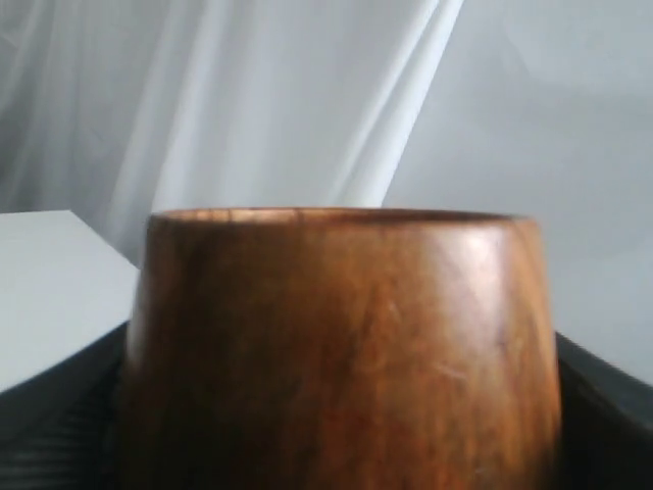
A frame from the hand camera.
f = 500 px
Prompt: Point to a wooden cup.
Response: (342, 348)

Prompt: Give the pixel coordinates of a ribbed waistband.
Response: ribbed waistband not visible

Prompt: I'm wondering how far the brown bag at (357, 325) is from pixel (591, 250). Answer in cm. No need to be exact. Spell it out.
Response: brown bag not found

Prompt: What's the depth to pixel (380, 197) (cm)? No need to be exact. Spell it out.
Response: sixty-eight centimetres

